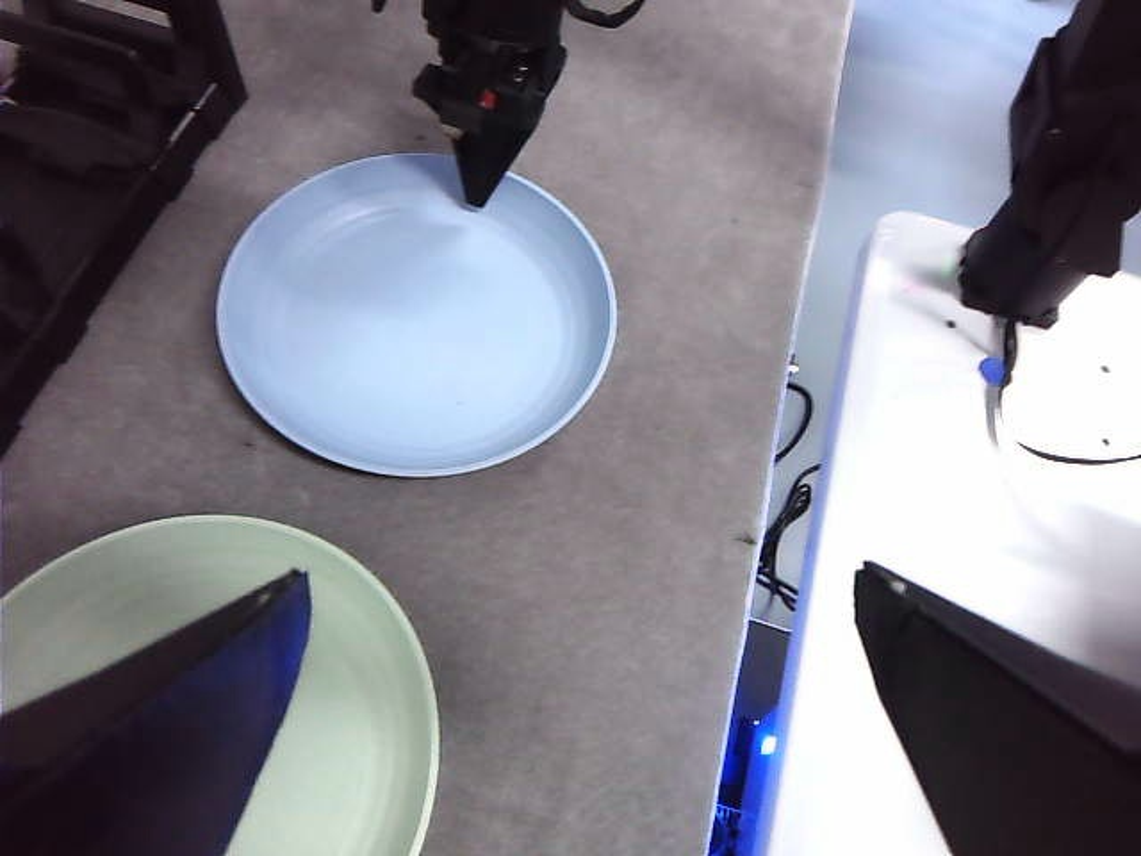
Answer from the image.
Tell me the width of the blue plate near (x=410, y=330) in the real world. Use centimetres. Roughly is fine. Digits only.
20
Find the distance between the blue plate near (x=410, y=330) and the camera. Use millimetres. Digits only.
433
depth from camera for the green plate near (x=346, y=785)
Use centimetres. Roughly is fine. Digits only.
33
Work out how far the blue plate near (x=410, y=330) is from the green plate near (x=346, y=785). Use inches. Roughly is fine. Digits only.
9
